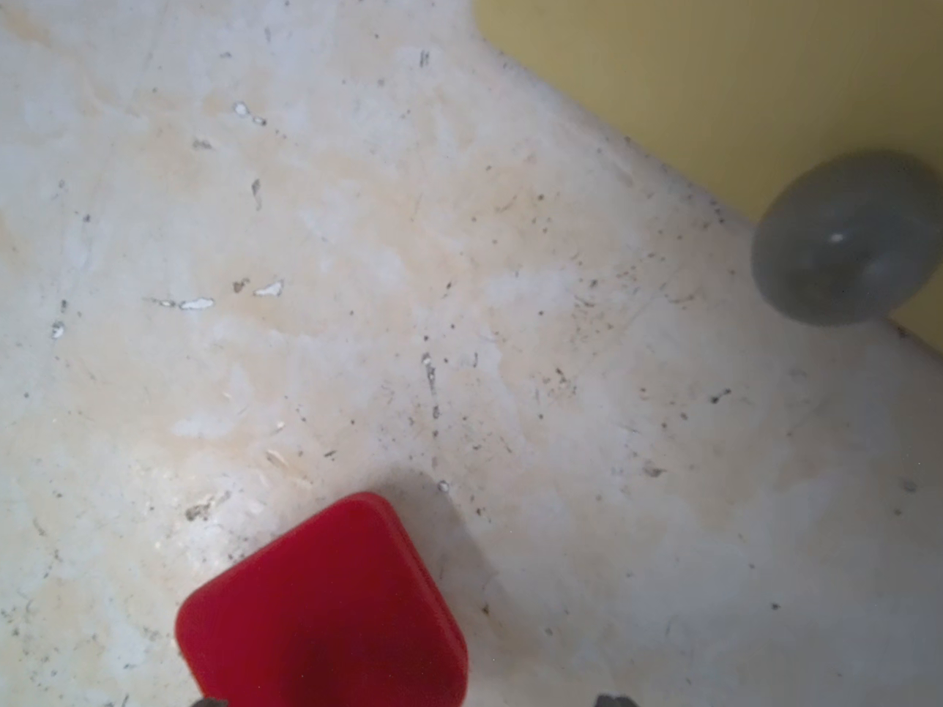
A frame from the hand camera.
Q1. To get the grey knob farther from the gripper, should someone slide it left or right in the camera image?
A1. Right

Q2. If this image were displayed mirrored, would the grey knob show up on the left or right half?
A2. Left

